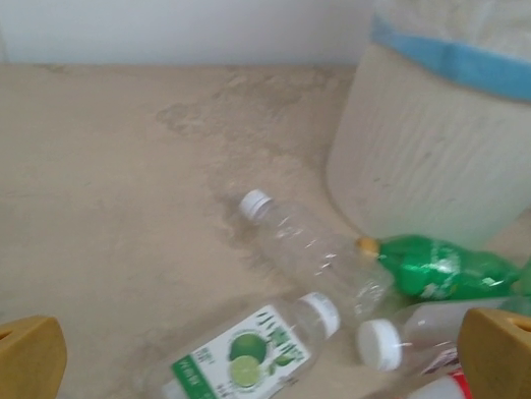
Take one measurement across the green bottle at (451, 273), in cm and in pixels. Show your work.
Actual size ≈ 13.8 cm
Endpoints: (372, 255), (510, 287)
Apparent size = sqrt((510 - 372)^2 + (287 - 255)^2) = 142 px
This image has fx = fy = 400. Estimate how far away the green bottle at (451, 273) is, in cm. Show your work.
Depth = focal length * actual size / apparent size = 400 * 13.8 / 142 = 38.9 cm
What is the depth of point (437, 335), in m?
0.32
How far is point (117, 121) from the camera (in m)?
0.52
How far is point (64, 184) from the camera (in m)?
0.43
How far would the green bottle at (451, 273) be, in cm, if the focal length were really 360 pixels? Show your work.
Depth = focal length * actual size / apparent size = 360 * 13.8 / 142 = 35.0 cm
